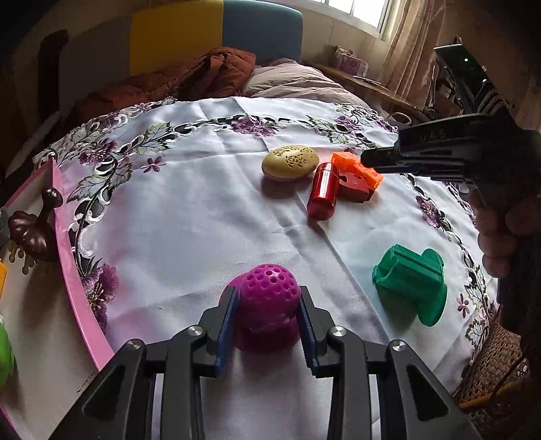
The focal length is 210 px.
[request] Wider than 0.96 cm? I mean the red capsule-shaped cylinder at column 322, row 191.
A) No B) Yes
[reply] B
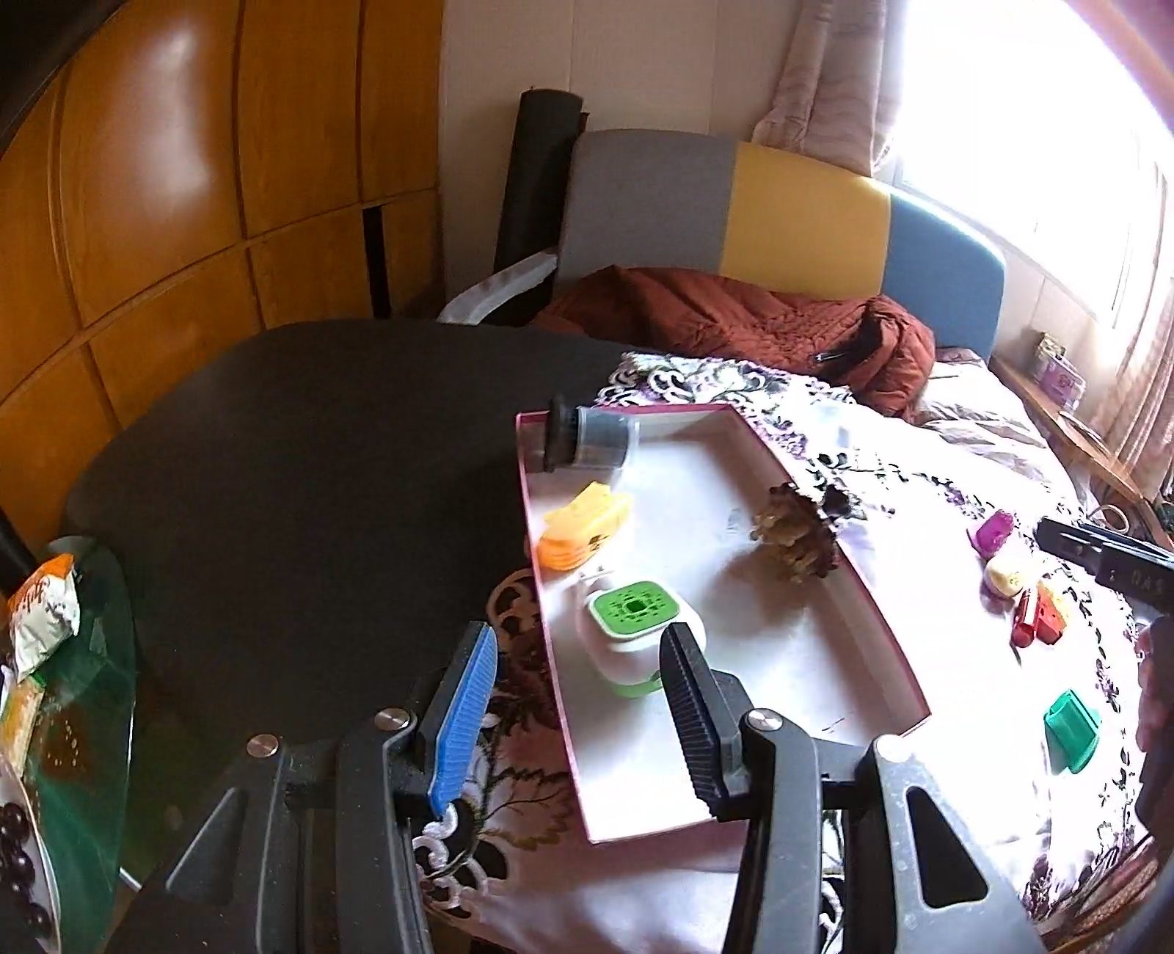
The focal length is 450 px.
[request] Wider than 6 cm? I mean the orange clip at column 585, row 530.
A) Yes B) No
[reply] B
